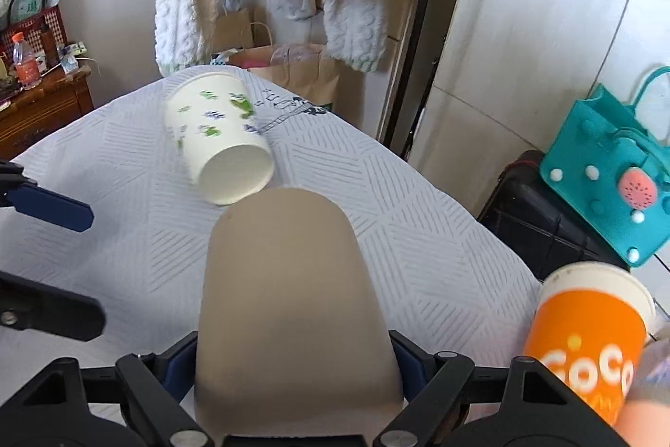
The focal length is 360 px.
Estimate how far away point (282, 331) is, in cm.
9.9
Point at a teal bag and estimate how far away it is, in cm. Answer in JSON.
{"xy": [594, 183], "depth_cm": 44.6}
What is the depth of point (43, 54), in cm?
69.6
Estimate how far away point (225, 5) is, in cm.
107.3
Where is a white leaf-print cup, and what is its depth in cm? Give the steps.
Position in the image: (210, 119)
Endpoints: (183, 153), (255, 120)
Span in pixels = √((255 − 183)² + (153 − 120)²) = 79 px
Real span ≈ 5.0 cm
Depth = focal length × real span / span in pixels = 360 × 5.0 / 79 = 22.8 cm
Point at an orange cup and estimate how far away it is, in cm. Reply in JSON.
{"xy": [594, 315], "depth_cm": 13.2}
